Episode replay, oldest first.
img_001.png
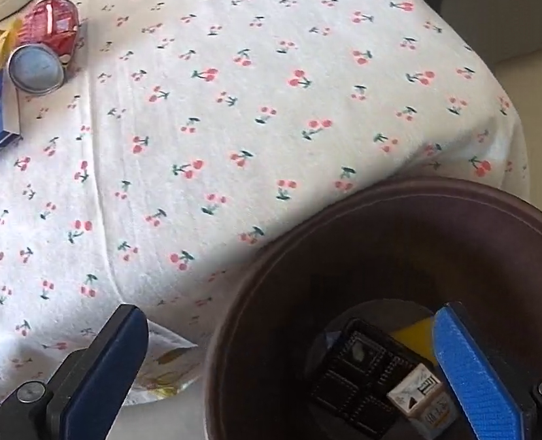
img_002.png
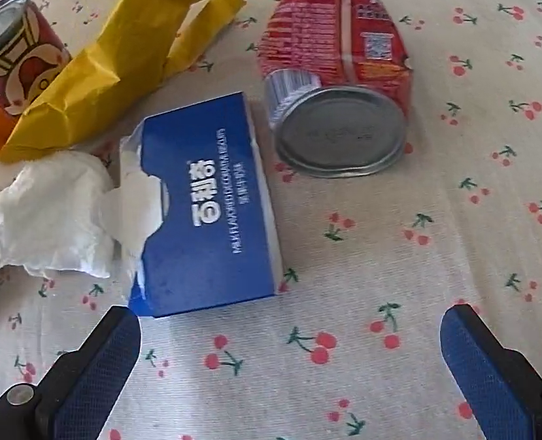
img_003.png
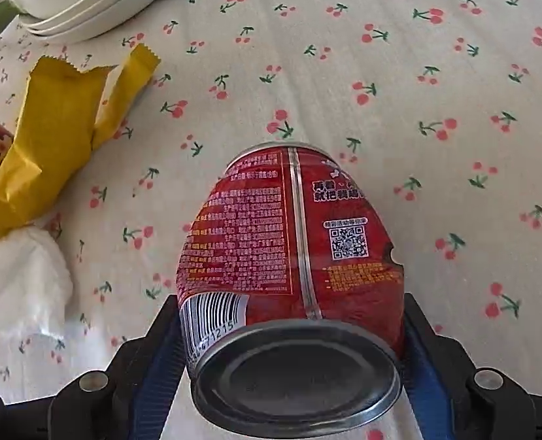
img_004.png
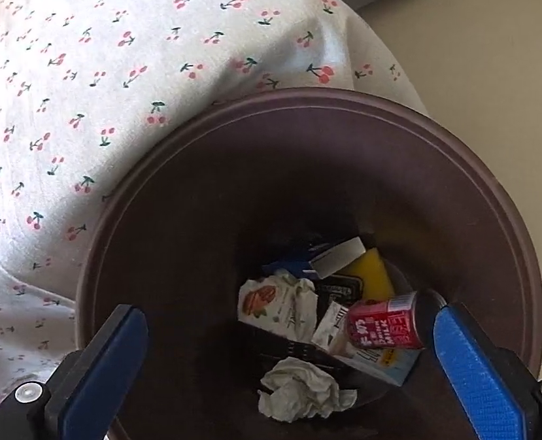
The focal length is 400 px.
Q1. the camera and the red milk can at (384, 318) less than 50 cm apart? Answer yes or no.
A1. Yes.

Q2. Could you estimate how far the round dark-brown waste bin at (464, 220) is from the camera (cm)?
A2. 21.5 cm.

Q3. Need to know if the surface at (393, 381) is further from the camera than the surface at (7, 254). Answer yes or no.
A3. Yes.

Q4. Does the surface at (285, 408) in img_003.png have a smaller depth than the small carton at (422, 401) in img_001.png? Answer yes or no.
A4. Yes.

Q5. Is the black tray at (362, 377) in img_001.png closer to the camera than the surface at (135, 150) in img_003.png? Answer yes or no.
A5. No.

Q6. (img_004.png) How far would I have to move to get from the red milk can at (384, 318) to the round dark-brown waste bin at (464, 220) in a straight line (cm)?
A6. 12.0 cm.

